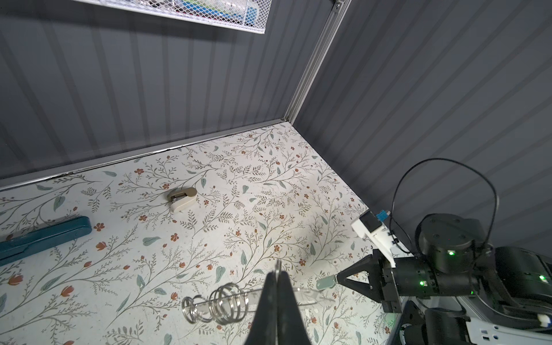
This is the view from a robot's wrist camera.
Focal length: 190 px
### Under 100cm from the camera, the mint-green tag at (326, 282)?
yes

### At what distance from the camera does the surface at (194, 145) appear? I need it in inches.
Roughly 23.9in.

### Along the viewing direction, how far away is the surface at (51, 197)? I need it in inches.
Roughly 15.5in.

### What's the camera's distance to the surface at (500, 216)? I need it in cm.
Approximately 52.8cm.

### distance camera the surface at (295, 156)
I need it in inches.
Close to 29.9in.

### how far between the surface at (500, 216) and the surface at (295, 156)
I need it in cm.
61.1cm

